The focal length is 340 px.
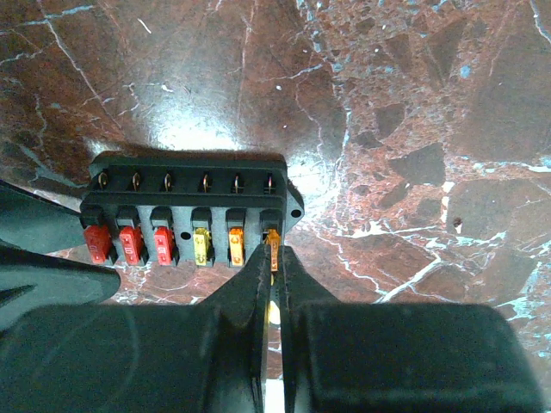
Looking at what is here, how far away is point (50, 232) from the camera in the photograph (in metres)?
0.154

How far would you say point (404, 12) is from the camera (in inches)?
5.02

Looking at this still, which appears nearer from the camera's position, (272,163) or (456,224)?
(272,163)

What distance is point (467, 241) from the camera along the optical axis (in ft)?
0.650

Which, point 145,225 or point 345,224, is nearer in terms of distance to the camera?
point 145,225

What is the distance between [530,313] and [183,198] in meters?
0.255

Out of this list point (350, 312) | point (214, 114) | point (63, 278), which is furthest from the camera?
point (214, 114)

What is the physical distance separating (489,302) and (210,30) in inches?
9.50

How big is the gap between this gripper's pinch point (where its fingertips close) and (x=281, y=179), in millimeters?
34

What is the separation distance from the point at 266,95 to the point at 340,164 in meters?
0.049

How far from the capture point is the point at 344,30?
0.131 m

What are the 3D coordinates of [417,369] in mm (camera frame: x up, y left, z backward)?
(-14, -13, -30)

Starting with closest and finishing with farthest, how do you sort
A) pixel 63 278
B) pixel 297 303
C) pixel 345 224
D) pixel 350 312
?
pixel 350 312, pixel 297 303, pixel 63 278, pixel 345 224

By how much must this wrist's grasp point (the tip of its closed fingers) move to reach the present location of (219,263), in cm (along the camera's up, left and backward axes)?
(-1.5, 3.0, -5.7)

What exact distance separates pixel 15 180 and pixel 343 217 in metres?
0.170

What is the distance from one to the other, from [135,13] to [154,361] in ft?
0.447

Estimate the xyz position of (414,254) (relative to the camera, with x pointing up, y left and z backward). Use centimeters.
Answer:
(-2.7, -8.3, -20.4)

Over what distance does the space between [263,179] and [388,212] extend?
0.240ft

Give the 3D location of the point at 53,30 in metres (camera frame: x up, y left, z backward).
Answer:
(0.069, 0.086, -0.129)

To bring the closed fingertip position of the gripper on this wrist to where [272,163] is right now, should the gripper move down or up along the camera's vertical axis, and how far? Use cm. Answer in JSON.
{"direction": "up", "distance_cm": 4.0}

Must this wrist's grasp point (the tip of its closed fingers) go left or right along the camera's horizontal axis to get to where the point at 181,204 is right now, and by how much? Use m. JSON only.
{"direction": "left", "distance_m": 0.036}

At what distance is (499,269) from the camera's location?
213 millimetres

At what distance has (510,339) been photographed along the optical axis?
3.3cm

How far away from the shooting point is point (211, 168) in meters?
0.158

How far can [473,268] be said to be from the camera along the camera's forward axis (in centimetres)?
21.2

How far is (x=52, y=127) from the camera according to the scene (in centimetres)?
15.2
